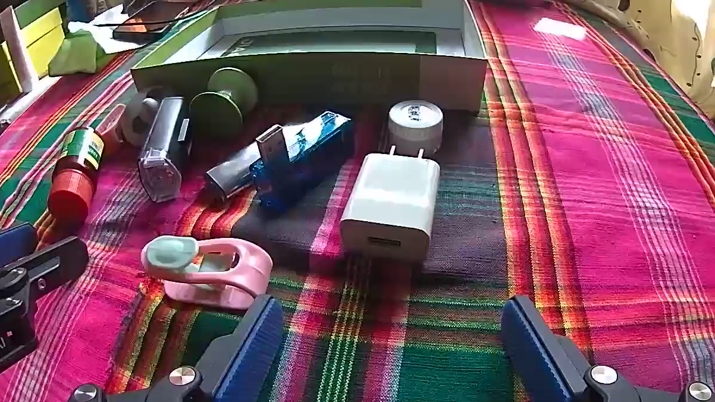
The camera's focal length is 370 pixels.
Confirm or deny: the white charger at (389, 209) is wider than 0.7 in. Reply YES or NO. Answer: YES
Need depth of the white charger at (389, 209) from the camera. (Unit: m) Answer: 0.130 m
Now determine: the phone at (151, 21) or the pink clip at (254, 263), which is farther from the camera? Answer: The phone
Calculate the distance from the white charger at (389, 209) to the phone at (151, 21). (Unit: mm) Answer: 464 mm
